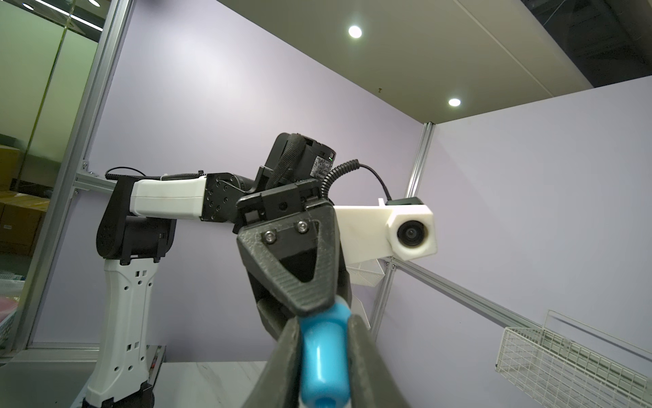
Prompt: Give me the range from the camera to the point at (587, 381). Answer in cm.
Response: 42.7 cm

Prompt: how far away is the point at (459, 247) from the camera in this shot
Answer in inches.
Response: 28.6 in

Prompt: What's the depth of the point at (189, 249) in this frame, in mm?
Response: 660 mm

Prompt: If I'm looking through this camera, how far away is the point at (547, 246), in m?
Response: 0.538 m

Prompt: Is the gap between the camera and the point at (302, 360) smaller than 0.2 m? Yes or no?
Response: yes

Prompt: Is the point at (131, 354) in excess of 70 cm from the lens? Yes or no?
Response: no

